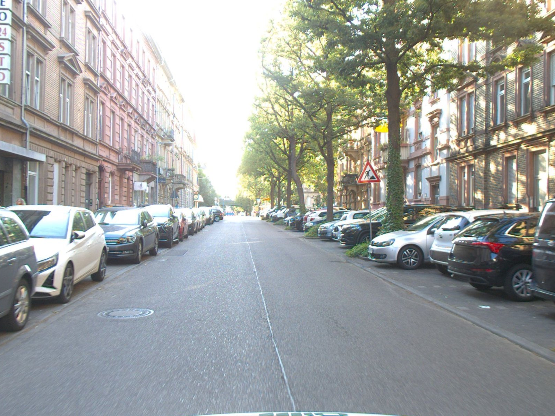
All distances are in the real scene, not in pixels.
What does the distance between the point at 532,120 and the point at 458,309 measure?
1668 centimetres

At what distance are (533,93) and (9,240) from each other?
21.7 m

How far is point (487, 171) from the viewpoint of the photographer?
26983mm

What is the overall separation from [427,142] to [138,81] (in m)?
22.9

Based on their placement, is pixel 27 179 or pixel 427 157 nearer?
pixel 27 179

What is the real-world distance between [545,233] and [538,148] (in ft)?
52.2

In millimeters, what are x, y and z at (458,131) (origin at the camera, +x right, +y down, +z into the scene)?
(9773, -3954, 30230)

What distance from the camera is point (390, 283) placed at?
1207 centimetres

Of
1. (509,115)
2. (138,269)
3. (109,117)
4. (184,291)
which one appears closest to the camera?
(184,291)

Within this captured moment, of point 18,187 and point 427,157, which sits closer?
point 18,187

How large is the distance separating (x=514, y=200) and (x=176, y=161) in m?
50.8

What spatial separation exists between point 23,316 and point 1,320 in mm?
367

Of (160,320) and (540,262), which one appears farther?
(540,262)

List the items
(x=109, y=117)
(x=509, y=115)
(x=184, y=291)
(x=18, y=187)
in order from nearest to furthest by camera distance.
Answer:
(x=184, y=291) → (x=18, y=187) → (x=509, y=115) → (x=109, y=117)

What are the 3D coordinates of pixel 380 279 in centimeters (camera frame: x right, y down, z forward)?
(233, 153, 1268)

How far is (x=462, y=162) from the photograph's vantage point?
2960cm

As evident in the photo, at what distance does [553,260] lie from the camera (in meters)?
7.90

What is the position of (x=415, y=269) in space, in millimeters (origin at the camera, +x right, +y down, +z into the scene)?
(3568, 1510, 14515)

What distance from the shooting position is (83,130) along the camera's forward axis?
94.9 ft

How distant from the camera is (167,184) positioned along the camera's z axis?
193ft

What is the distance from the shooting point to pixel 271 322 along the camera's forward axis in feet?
23.8

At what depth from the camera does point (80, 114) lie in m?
28.4

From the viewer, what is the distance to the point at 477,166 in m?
27.7
